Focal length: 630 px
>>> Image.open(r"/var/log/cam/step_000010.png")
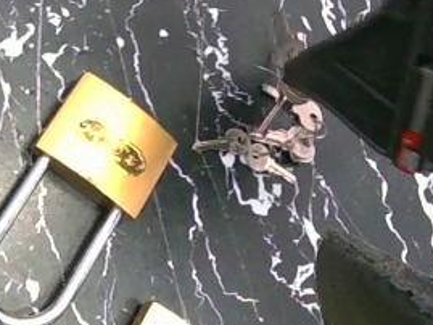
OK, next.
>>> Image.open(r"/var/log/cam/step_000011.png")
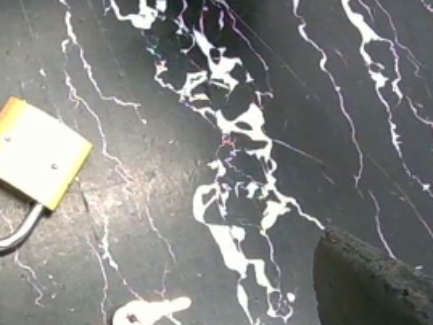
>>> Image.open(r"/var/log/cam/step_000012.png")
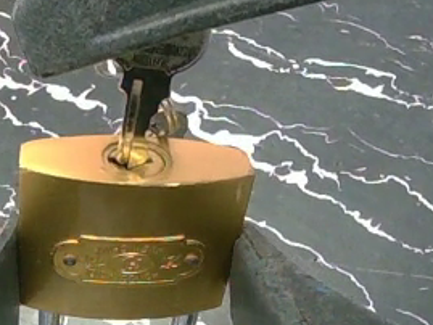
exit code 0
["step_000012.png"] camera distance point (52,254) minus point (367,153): -166 mm
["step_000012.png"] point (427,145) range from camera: 301 mm
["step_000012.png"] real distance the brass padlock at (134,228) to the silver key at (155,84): 30 mm
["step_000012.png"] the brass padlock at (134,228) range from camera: 128 mm
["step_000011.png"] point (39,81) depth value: 320 mm
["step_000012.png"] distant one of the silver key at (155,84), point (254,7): The silver key at (155,84)
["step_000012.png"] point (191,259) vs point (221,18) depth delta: 36 mm
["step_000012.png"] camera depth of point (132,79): 118 mm
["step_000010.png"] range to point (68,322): 270 mm
